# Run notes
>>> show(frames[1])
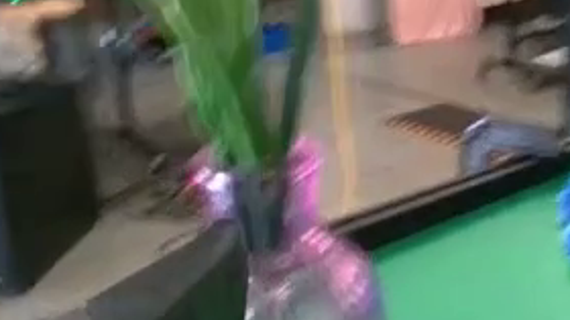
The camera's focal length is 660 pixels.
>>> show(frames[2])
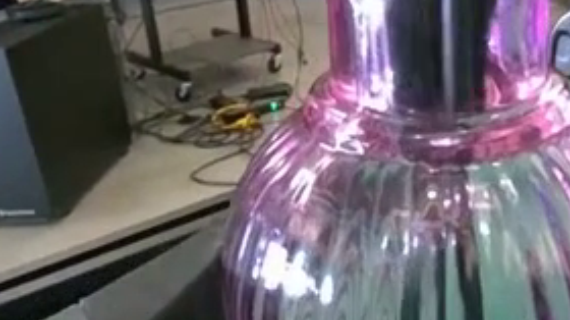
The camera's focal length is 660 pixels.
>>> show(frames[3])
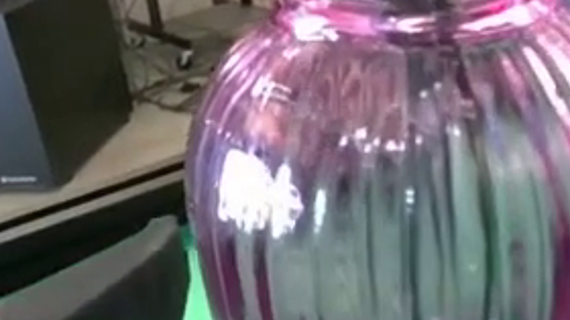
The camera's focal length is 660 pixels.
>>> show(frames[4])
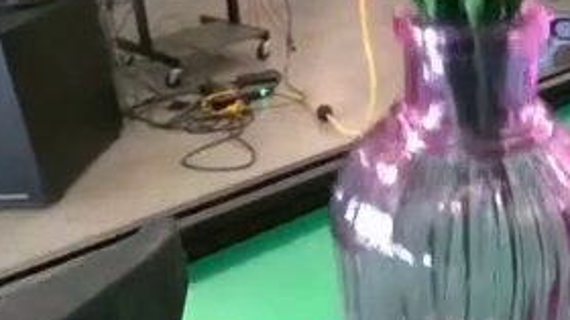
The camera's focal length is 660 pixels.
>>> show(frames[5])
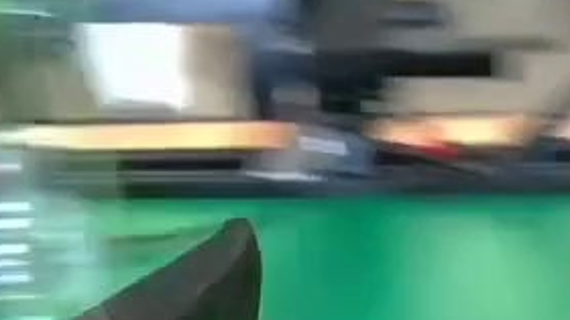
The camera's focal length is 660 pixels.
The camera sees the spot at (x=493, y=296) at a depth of 0.45 m.
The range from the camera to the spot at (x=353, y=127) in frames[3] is 0.07 m.
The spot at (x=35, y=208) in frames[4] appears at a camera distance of 2.19 m.
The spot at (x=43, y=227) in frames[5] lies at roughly 0.48 m from the camera.
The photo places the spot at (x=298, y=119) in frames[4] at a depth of 2.62 m.
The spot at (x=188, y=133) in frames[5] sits 0.77 m from the camera.
